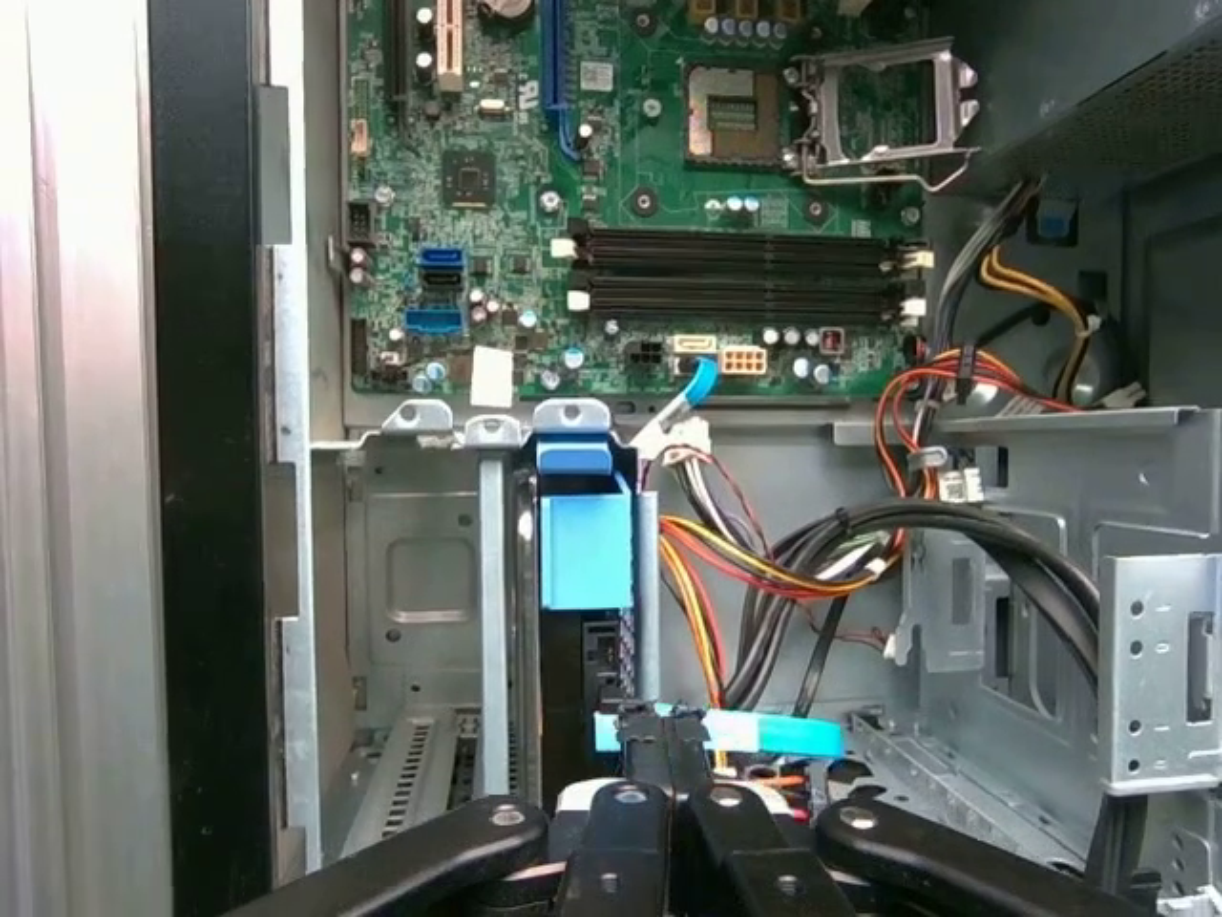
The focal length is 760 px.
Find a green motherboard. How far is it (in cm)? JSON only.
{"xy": [575, 201], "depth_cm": 31.4}
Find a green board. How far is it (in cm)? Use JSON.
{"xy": [625, 85], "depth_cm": 31.6}
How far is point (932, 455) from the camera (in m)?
0.304
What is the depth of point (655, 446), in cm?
26.6
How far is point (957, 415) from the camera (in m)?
0.324
